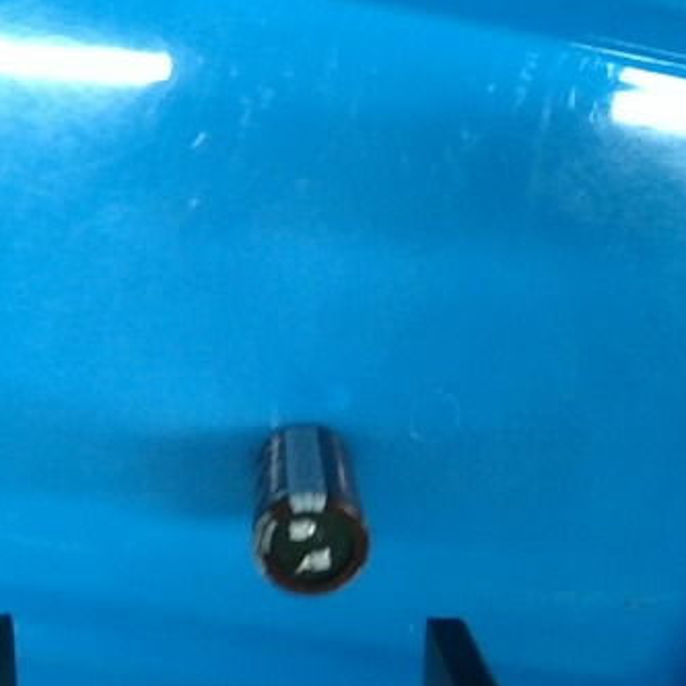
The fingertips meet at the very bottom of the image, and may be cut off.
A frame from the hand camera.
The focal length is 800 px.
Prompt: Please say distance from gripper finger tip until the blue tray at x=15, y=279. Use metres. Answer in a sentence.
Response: The separation between the fingertips and the blue tray at x=15, y=279 measures 0.124 meters.

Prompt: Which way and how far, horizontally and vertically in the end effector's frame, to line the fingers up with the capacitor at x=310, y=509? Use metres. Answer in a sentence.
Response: In the gripper frame, pointing the fingers straight at the capacitor at x=310, y=509 calls for a shift of 0.021 meters right and 0.024 meters up.

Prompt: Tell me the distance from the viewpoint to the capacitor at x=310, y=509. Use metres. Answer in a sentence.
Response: The depth of the capacitor at x=310, y=509 is 0.199 meters.

